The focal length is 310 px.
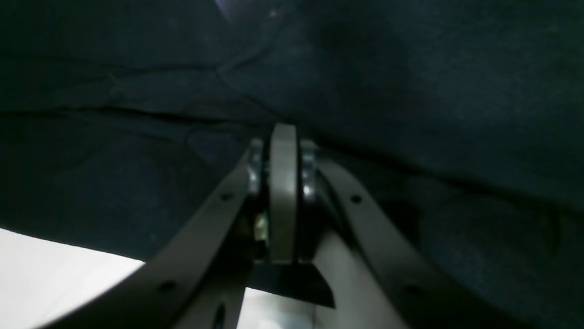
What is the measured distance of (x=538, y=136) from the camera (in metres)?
0.15

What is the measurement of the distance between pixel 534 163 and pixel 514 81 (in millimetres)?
42

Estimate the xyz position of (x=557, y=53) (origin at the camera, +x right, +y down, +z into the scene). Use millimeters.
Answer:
(132, -55, 156)

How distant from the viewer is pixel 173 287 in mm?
57

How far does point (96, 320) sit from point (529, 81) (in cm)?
19.5

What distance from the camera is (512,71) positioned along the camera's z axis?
0.15m

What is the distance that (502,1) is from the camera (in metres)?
0.16

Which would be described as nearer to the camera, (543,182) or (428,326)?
(428,326)

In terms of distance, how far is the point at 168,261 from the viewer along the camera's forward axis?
0.06 metres

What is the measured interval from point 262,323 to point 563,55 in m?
0.22

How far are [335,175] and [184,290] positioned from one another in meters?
0.05

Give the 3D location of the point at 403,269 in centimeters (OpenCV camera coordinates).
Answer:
(2.2, 2.1, 6.1)

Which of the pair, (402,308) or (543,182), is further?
(543,182)

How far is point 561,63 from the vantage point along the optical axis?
155 millimetres

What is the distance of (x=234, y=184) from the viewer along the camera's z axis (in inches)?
3.54

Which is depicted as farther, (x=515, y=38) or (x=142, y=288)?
(x=515, y=38)

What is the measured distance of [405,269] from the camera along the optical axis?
61 mm

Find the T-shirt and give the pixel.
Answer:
(436, 85)
